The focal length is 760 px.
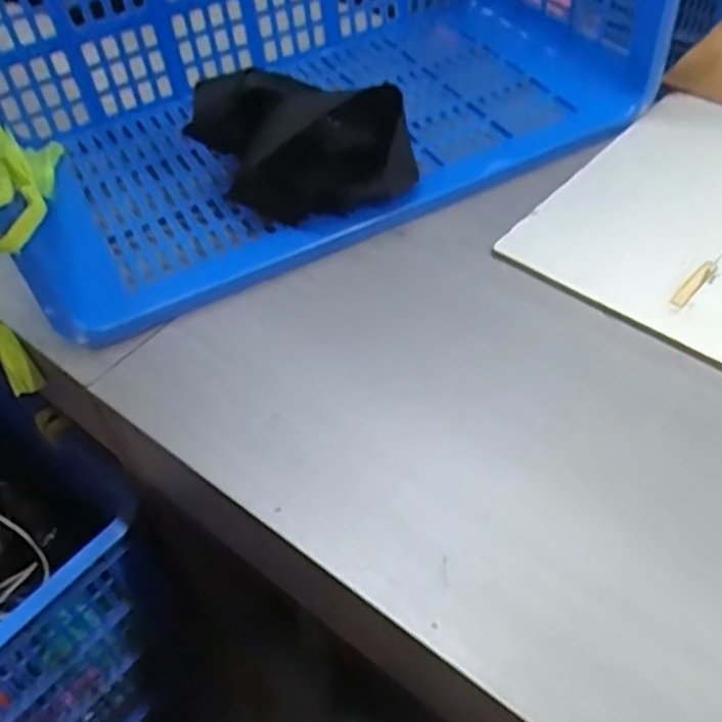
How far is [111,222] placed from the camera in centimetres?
69.1

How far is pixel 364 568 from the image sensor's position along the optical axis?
0.488 m

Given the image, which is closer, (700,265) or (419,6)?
(700,265)

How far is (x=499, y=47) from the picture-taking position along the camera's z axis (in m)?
0.861

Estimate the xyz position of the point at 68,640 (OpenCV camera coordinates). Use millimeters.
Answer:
(-273, 260, 706)

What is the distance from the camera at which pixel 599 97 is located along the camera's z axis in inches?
30.23

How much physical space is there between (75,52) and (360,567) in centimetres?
59.4

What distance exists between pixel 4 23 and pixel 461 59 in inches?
18.56

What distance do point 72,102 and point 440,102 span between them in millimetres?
380

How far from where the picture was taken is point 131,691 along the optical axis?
822 mm

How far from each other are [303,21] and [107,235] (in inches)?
13.49

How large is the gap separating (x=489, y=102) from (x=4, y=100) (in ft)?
1.595

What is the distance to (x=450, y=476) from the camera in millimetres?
527

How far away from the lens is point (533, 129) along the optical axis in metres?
0.748

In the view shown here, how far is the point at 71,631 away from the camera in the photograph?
0.704 meters

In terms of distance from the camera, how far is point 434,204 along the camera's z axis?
2.260 ft

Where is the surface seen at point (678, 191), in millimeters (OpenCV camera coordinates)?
(283, -151, 676)

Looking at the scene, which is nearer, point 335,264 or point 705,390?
point 705,390

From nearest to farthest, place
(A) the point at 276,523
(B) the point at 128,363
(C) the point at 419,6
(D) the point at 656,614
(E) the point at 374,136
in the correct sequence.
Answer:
(D) the point at 656,614 → (A) the point at 276,523 → (B) the point at 128,363 → (E) the point at 374,136 → (C) the point at 419,6

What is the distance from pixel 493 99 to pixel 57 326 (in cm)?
48.6

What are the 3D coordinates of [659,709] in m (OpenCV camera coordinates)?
(0.168, 0.196, 0.427)

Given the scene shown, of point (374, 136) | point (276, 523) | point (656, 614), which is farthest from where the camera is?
point (374, 136)
